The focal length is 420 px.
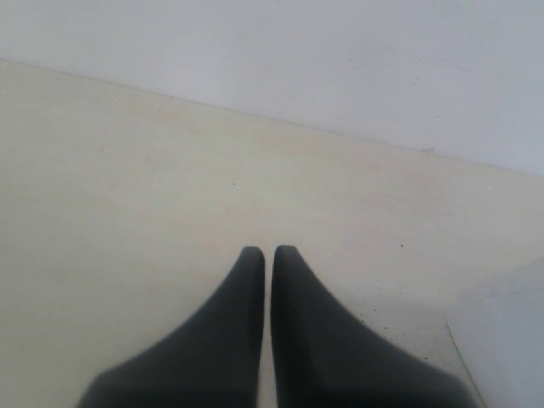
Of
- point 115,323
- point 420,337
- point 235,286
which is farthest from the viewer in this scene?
point 420,337

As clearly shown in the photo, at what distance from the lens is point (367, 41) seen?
611 millimetres

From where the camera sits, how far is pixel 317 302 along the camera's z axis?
0.08 meters

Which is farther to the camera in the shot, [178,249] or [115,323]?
[178,249]

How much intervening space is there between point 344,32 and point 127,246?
1.402ft

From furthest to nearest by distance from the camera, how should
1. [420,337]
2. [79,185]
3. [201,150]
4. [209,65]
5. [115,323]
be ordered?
[209,65] > [201,150] > [79,185] > [420,337] > [115,323]

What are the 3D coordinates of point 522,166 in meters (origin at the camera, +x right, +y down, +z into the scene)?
(0.443, -0.032, 0.744)

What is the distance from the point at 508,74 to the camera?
64.2cm

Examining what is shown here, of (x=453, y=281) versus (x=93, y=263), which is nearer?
(x=93, y=263)

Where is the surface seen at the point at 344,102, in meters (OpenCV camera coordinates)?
(0.118, -0.131, 0.667)

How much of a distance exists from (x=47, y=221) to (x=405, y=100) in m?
0.53

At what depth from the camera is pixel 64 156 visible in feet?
1.50

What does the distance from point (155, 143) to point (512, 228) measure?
0.49m

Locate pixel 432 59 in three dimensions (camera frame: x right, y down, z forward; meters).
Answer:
(0.241, -0.186, 0.628)

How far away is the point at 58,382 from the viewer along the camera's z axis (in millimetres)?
260

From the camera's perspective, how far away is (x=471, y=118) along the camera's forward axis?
27.05 inches

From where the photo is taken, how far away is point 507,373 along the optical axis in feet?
1.14

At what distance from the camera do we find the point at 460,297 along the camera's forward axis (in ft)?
1.39

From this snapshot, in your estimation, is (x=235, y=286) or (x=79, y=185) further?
(x=79, y=185)

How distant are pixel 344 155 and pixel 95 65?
39.7cm

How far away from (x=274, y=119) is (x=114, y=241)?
1.244ft

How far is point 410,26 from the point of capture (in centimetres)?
60.0

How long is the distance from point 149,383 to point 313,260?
37.1 cm
